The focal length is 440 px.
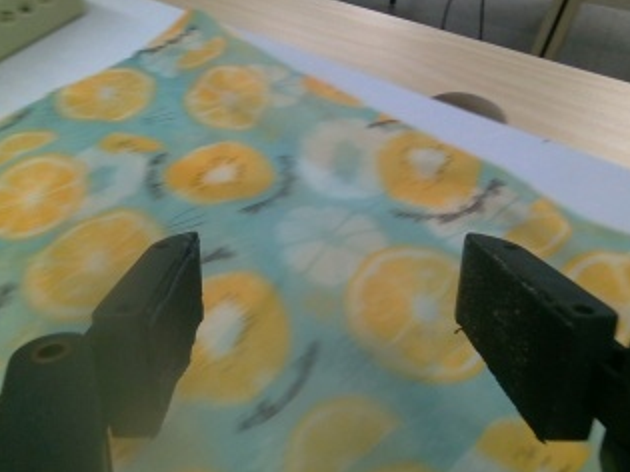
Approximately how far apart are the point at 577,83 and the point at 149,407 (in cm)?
30.2

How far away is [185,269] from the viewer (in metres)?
0.09

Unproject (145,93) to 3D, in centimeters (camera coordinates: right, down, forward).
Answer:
(-9.3, -7.8, 23.2)

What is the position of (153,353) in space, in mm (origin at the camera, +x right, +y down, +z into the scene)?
(-27, 19, 70)

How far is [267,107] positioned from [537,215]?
135 mm

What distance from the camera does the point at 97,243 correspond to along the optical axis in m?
0.17

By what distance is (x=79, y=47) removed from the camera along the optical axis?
0.28 m

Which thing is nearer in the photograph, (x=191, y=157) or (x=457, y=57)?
(x=191, y=157)

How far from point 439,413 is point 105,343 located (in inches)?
4.15

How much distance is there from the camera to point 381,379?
0.14m

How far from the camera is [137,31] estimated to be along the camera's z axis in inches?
11.71

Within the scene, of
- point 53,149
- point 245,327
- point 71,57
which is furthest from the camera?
point 71,57

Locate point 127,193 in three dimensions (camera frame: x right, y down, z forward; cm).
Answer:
(-8.5, -1.9, 19.1)

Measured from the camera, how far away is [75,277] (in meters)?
0.17

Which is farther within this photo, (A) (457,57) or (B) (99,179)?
(A) (457,57)

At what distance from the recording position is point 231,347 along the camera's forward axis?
14.7cm

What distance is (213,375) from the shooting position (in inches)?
5.63

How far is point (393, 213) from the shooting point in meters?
0.18

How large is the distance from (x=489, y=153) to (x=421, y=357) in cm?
11.0

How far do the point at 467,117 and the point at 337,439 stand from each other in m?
0.17

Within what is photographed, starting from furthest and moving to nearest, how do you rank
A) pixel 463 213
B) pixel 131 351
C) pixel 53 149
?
pixel 53 149 → pixel 463 213 → pixel 131 351

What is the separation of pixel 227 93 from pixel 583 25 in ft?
5.00

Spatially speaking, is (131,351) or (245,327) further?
(245,327)
